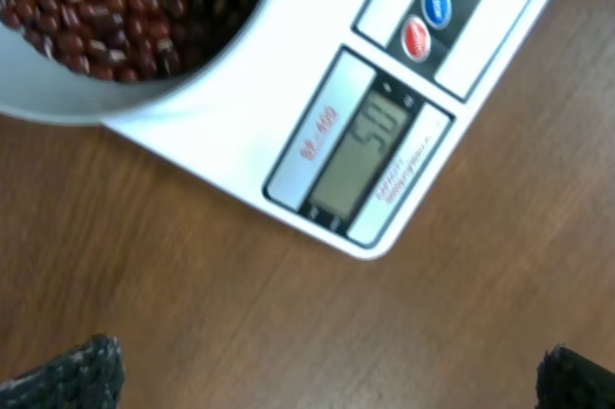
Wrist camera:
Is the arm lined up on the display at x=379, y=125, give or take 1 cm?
No.
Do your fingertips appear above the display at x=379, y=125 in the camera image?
No.
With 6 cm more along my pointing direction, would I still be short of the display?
Yes.
